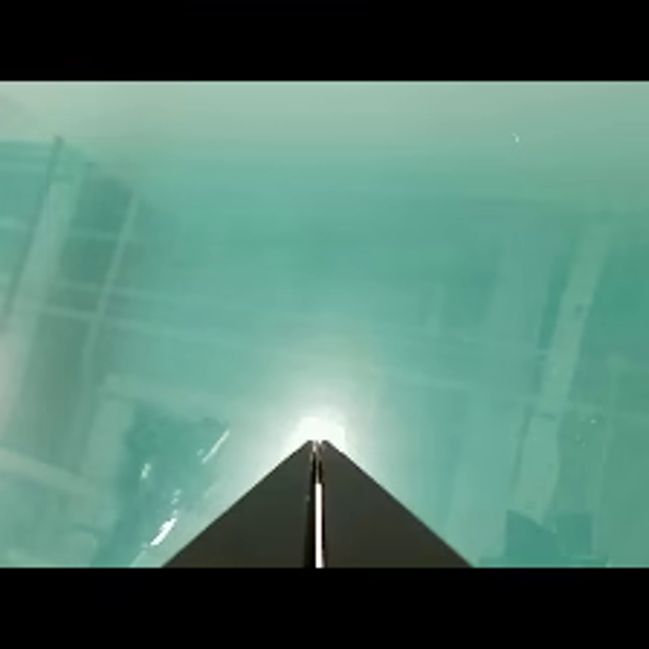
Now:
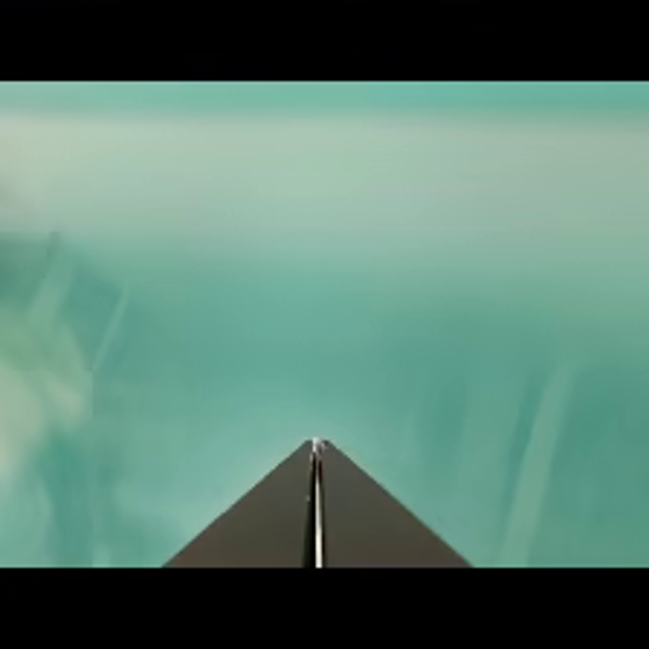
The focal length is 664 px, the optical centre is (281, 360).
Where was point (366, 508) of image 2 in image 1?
on the gripper
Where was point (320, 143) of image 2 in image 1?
out of view
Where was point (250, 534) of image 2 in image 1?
on the gripper
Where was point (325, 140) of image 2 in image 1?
out of view
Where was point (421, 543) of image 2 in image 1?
on the gripper
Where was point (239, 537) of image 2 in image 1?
on the gripper
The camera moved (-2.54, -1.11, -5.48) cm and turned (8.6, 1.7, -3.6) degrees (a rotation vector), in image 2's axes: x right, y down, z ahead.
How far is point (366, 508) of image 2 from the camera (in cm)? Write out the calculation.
Match in image 1: it moves with the camera, so can't triangulate
Depth by eye ≈ 12.9 cm
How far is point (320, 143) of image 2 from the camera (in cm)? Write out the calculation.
Match in image 1: out of view, so can't triangulate
Depth by eye ≈ 52.5 cm
